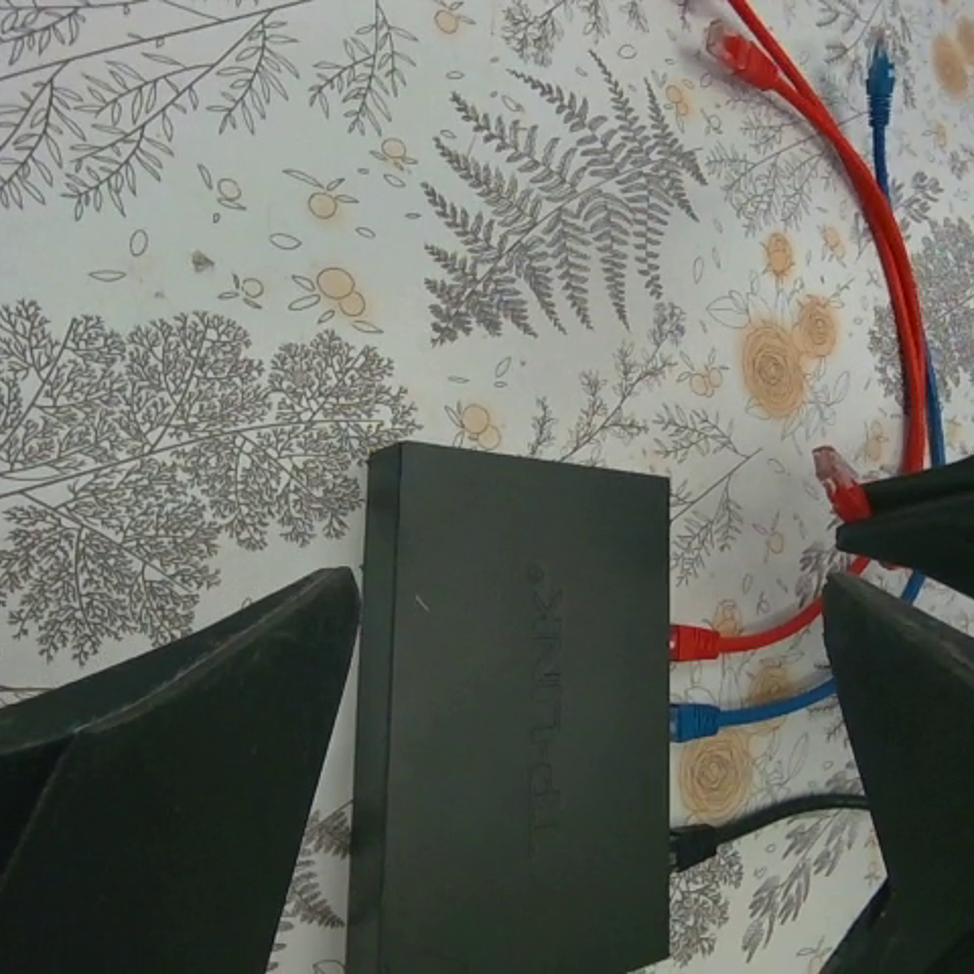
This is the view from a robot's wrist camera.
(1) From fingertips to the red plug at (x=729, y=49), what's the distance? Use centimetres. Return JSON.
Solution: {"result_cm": 30.2}
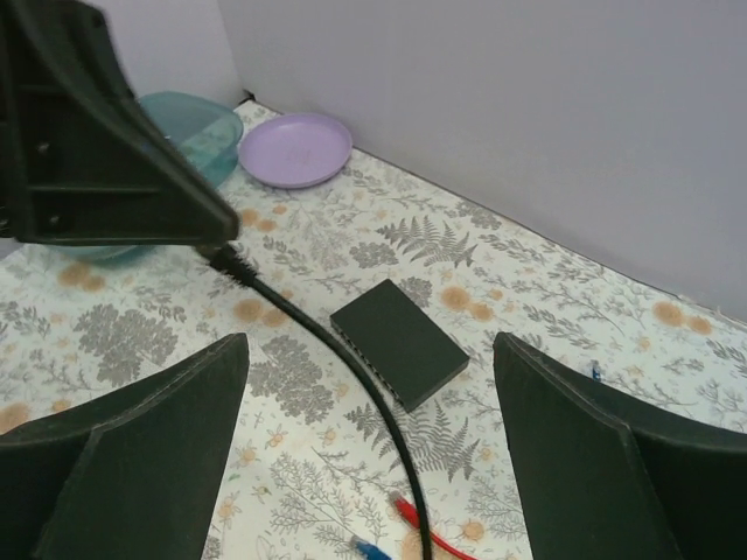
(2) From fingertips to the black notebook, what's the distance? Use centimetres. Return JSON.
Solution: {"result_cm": 42.3}
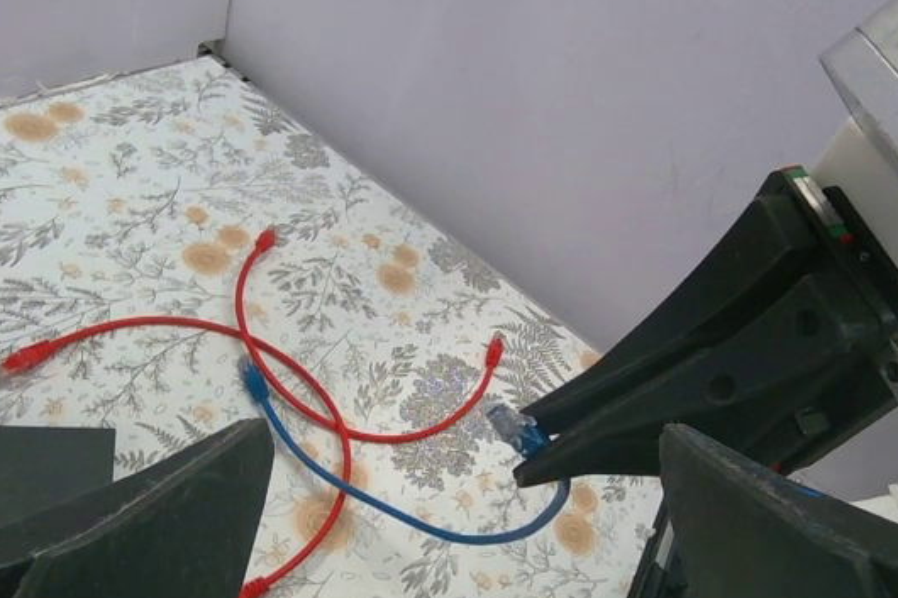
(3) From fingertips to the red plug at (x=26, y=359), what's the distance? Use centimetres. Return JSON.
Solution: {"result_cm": 42.5}
